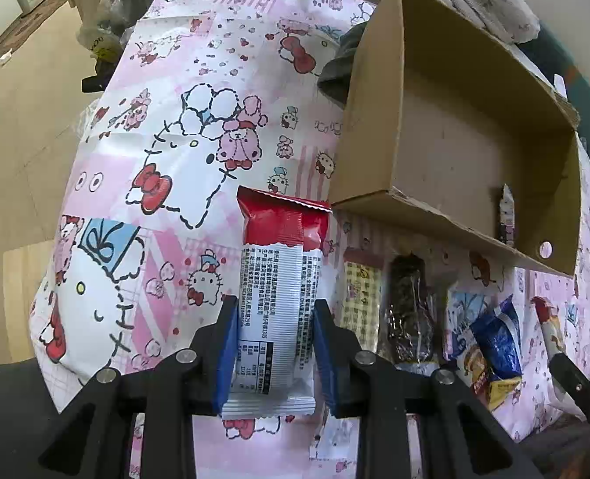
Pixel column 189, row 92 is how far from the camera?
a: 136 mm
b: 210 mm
b

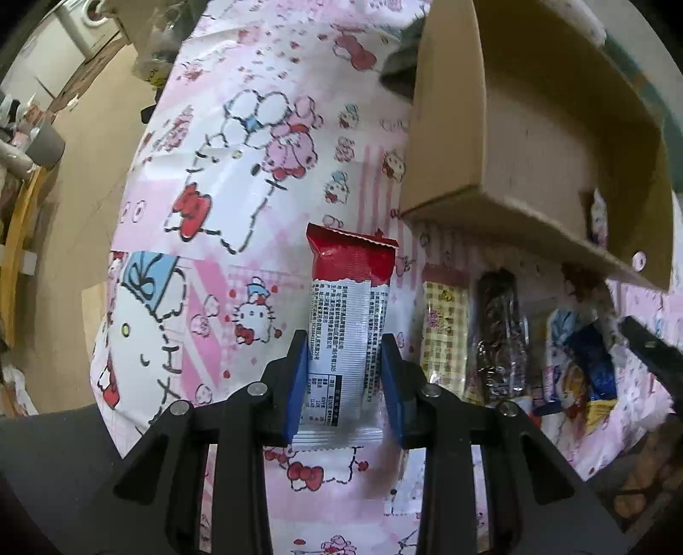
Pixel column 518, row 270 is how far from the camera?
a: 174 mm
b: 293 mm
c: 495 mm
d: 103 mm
a

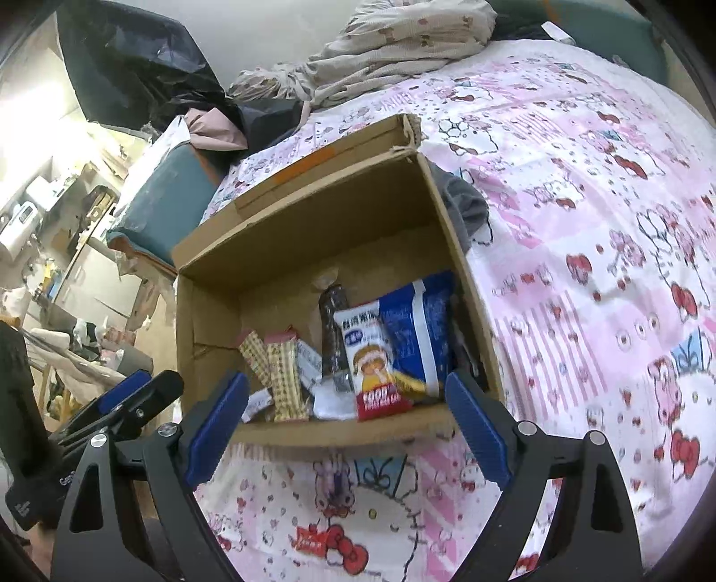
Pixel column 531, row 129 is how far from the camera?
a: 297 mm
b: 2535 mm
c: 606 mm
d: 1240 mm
a

